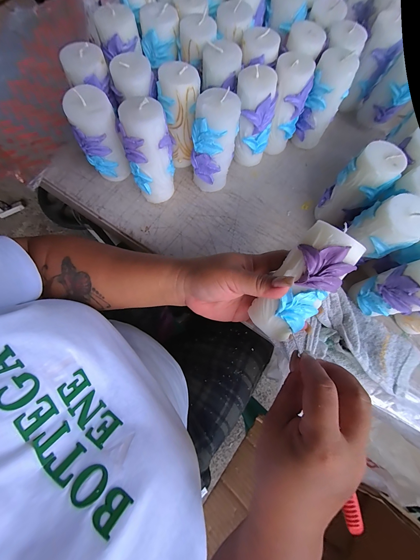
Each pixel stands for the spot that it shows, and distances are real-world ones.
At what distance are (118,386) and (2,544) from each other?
0.318 ft

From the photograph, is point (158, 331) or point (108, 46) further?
point (158, 331)

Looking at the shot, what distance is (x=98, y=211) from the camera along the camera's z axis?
333mm

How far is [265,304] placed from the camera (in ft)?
0.70

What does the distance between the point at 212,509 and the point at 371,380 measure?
1.047 feet

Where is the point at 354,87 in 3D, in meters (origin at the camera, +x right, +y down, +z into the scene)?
(0.229, -0.304, 0.368)

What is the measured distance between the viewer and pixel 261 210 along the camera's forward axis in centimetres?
34.2

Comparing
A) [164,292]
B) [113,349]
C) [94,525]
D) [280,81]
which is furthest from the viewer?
[280,81]

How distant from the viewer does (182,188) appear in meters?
0.35

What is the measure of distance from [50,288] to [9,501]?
0.603 ft

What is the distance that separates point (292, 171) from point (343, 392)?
32.4cm

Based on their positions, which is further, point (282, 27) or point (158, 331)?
point (158, 331)

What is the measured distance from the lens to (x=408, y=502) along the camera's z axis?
13.54 inches

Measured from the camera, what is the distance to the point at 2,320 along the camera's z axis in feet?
0.52

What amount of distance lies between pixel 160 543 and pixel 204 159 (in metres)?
0.35

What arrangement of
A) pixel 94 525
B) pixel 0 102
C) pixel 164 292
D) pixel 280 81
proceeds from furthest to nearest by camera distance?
1. pixel 0 102
2. pixel 280 81
3. pixel 164 292
4. pixel 94 525

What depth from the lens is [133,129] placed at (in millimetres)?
239

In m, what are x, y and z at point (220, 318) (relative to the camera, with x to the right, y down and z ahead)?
(0.011, 0.041, 0.252)

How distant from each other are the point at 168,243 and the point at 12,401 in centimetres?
22.6

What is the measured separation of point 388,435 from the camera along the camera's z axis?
0.42 meters

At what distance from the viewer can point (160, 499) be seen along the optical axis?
16.8 centimetres

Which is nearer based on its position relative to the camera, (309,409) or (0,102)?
(309,409)

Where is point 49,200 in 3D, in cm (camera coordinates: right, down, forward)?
(-81.1, -40.3, 117.6)
